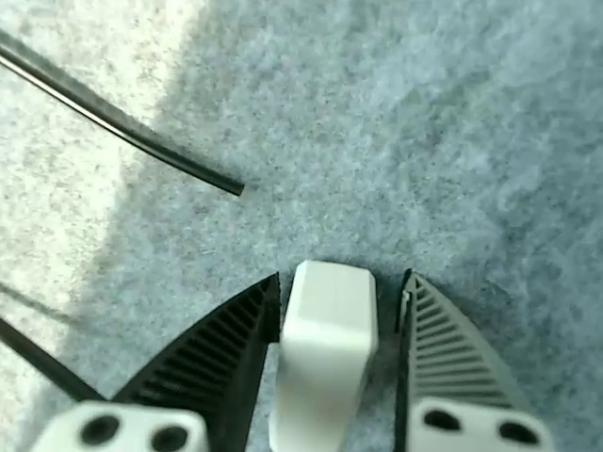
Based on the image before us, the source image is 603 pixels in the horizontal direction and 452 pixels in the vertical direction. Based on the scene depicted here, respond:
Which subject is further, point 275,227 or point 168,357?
point 275,227

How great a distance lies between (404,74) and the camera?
112 millimetres

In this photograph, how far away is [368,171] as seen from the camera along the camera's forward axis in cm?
12.2

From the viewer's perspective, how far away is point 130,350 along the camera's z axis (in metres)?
0.15

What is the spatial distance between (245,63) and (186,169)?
34 mm

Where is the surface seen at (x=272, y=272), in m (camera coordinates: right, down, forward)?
(-0.009, 0.014, 0.136)

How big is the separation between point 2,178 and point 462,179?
0.456ft

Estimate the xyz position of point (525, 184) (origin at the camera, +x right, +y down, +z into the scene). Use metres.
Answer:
(0.061, -0.012, 0.118)

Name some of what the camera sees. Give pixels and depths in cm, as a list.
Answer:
- white plastic two-prong plug (325, 363): 10.8 cm

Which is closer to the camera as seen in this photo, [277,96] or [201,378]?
[201,378]

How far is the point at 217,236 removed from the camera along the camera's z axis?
0.13 m

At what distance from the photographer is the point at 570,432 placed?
0.465 feet

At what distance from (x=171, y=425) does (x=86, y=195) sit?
0.09 meters

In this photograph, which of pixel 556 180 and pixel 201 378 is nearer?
pixel 201 378

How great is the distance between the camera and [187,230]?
0.438 ft

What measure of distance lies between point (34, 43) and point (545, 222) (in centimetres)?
15.2

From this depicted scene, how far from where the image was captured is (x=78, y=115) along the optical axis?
0.12 meters

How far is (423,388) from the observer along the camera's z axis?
0.280ft
